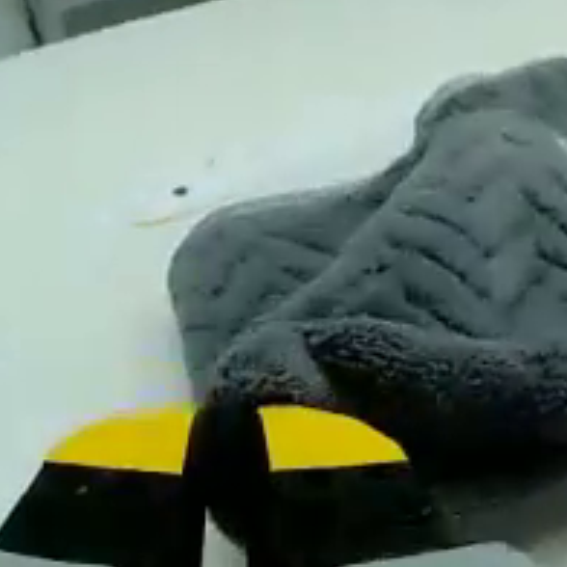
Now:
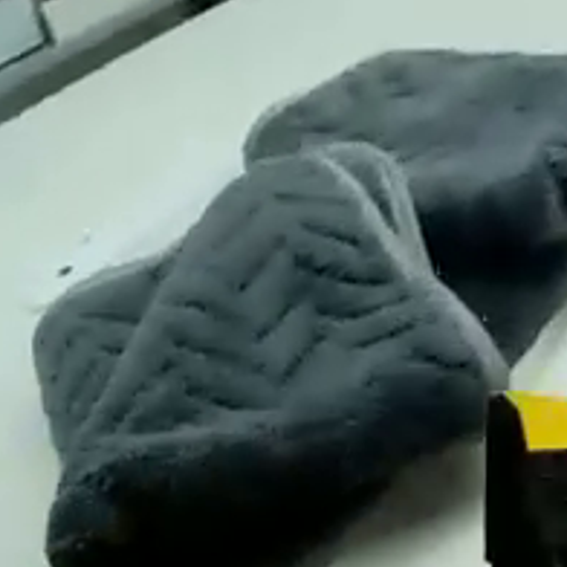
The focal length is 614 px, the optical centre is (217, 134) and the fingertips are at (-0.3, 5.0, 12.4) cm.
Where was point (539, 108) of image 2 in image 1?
out of view
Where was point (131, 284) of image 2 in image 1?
[319, 210]
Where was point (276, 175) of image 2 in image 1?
[498, 120]
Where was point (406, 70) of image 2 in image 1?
out of view
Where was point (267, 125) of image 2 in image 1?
[453, 96]
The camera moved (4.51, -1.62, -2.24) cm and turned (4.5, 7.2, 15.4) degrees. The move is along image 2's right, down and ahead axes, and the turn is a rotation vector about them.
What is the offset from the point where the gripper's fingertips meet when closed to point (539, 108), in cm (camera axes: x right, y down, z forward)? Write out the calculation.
Match in image 1: out of view, so can't triangulate
Depth: about 22.5 cm
Right of the camera: about 13.1 cm
Down from the camera: about -1.0 cm
From the fingertips = (right, down, depth) - fingertips = (13.1, -1.0, 22.5) - (-0.3, 5.0, 12.4) = (13.4, -6.0, 10.1) cm
Would closing now pinch that exact spot? no
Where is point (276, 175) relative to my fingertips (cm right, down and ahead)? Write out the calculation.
Match in image 1: (498, 120)
Lens distortion: too large to triangulate
Depth: about 23.8 cm
Right of the camera = (x - centre x) * depth / focal length = (276 - 217) * 23.8 / 614 = 2.3 cm
Down from the camera = (y - centre y) * depth / focal length = (175 - 134) * 23.8 / 614 = 1.6 cm
From the fingertips = (right, down, depth) - fingertips = (2.3, 1.6, 23.8) - (-0.3, 5.0, 12.4) = (2.6, -3.4, 11.4) cm
Would closing now pinch that exact spot? no
